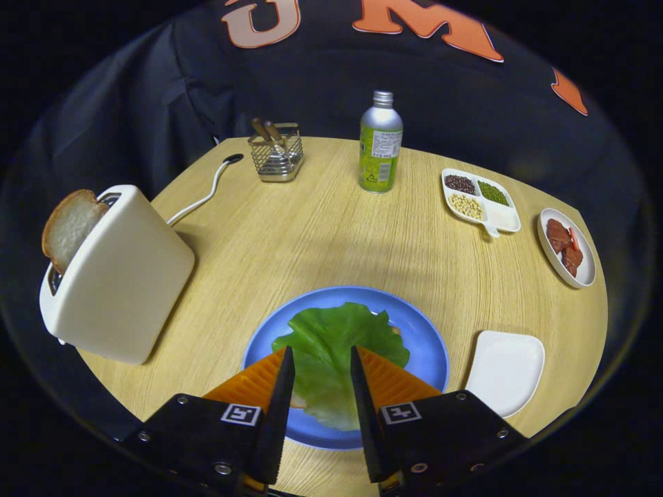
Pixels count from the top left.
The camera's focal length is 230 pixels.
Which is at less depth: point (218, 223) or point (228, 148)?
Should be point (218, 223).
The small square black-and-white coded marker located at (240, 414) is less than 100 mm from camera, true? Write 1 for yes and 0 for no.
1
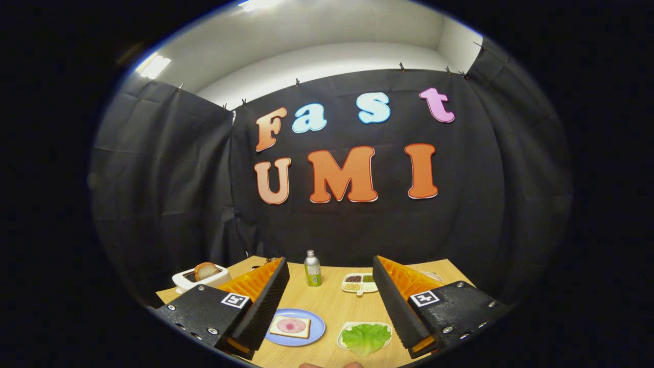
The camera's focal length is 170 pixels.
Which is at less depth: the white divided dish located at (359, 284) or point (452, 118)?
Should be the white divided dish located at (359, 284).
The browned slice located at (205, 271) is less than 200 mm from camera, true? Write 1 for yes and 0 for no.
0
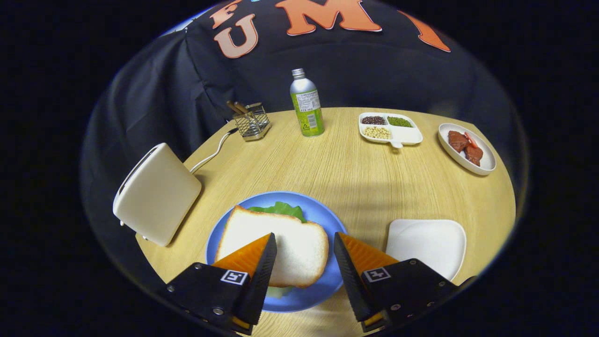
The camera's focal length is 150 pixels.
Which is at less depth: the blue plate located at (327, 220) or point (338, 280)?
Should be point (338, 280).
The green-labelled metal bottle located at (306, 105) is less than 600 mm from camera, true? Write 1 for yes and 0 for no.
1
